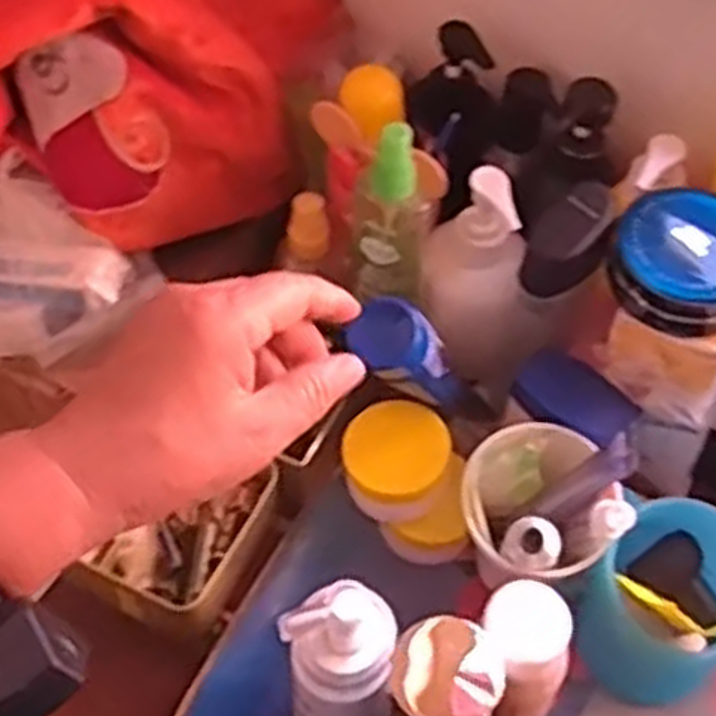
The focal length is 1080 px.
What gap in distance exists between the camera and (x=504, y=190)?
566mm

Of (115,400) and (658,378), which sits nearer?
(115,400)

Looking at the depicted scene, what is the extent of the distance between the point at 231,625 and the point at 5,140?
0.976 ft

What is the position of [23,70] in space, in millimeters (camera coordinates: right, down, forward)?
(-180, -155, 584)

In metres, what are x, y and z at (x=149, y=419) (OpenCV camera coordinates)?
(-0.073, 0.022, 0.386)

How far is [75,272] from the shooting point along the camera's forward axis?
613 millimetres

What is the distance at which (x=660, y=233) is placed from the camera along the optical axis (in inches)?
21.04

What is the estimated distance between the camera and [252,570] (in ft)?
1.996

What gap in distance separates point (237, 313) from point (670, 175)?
0.278 metres

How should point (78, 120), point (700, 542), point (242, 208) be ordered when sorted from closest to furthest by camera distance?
point (700, 542) → point (78, 120) → point (242, 208)

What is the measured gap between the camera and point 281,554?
0.601 m

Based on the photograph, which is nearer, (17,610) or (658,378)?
(17,610)

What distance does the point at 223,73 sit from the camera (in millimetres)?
597

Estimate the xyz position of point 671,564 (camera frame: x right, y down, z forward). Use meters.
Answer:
(0.160, 0.105, 0.544)

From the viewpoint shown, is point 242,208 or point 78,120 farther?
point 242,208

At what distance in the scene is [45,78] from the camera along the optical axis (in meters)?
0.587

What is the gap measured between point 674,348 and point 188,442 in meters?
0.275

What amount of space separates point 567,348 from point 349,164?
0.161 m

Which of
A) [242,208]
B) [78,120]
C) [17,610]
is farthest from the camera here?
[242,208]

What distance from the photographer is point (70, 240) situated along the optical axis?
0.627 metres

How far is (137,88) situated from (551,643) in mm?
365

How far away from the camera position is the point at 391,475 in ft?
1.889

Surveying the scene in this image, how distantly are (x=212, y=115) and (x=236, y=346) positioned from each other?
25.7cm
